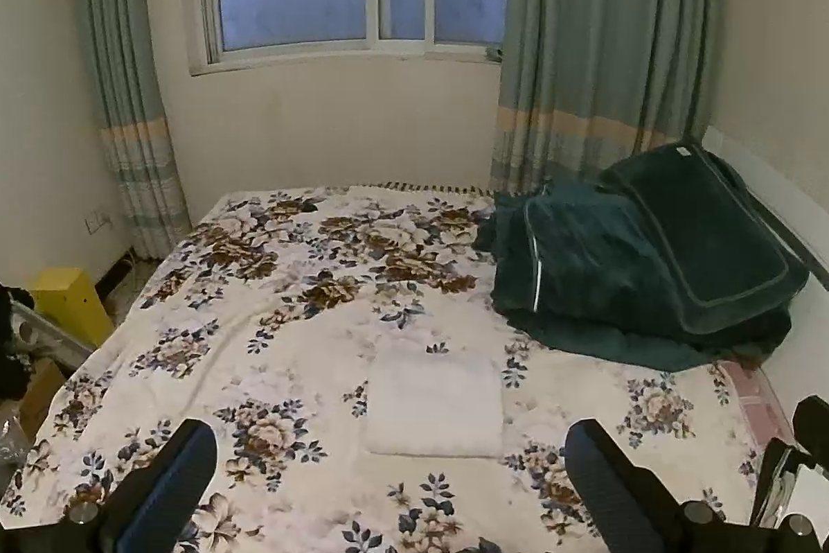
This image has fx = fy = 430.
The real width of the folded white cloth at (433,405) is roughly 25.7 cm.
Between the bed at (317,522) and the folded white cloth at (433,405), the distance is 30.1 cm.
The camera is separated from the bed at (317,522) by 61.2 cm.
